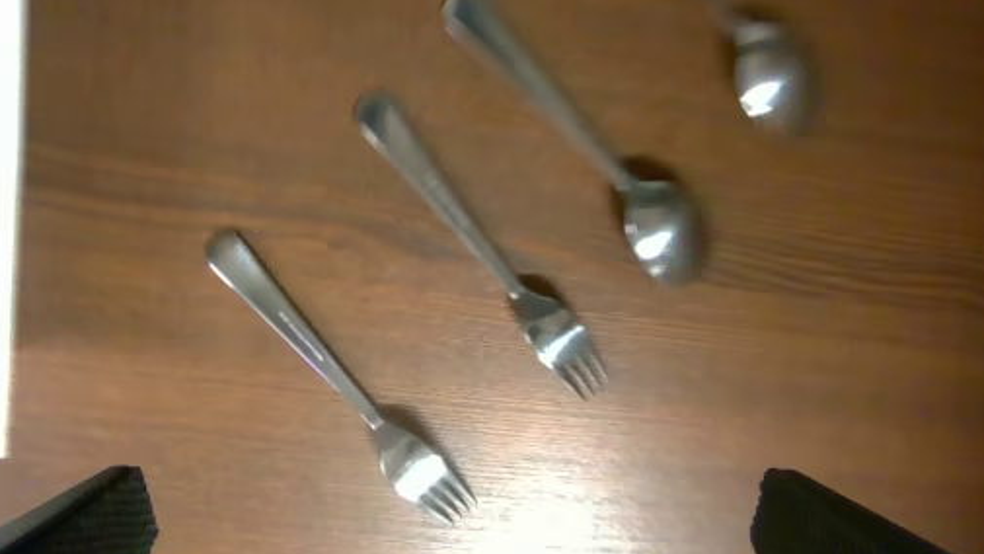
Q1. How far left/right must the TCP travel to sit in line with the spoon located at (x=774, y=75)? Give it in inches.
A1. right: 6 in

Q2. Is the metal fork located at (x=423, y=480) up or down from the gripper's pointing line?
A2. down

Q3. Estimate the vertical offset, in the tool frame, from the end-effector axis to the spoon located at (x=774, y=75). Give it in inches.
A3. up: 1 in

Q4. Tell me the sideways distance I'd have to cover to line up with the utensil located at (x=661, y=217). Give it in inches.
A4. right: 4 in

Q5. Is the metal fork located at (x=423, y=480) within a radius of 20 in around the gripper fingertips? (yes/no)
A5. yes

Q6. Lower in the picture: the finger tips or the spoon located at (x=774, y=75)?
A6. the finger tips

